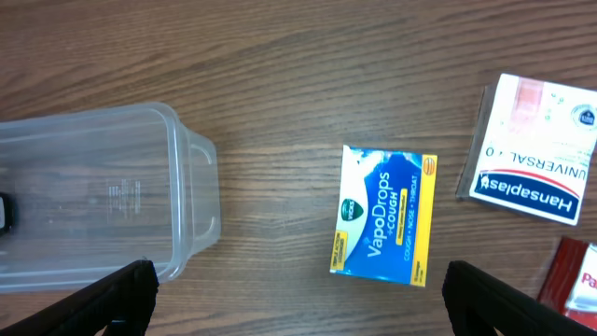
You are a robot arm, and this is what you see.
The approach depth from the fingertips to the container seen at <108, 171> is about 233mm.
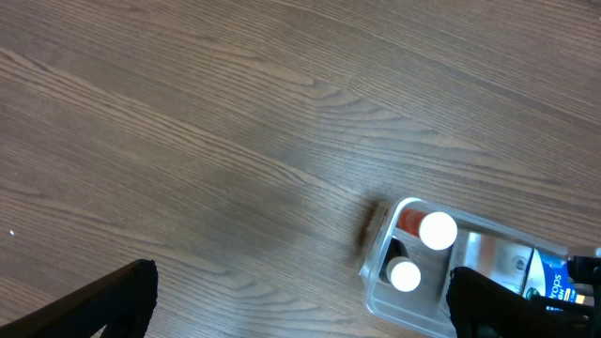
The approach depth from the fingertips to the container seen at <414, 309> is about 218mm.
